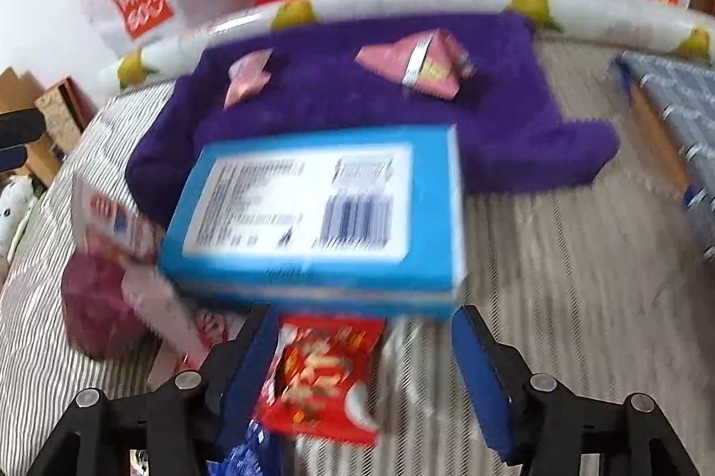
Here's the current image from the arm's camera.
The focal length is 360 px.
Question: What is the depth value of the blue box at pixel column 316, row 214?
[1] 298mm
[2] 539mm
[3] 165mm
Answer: 3

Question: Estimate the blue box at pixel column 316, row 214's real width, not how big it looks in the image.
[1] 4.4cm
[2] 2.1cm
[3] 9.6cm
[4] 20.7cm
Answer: 3

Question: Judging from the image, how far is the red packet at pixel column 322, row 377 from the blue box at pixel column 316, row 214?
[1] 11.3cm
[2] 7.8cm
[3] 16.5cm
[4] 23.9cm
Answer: 2

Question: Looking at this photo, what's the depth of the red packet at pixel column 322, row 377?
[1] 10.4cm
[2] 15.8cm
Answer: 2

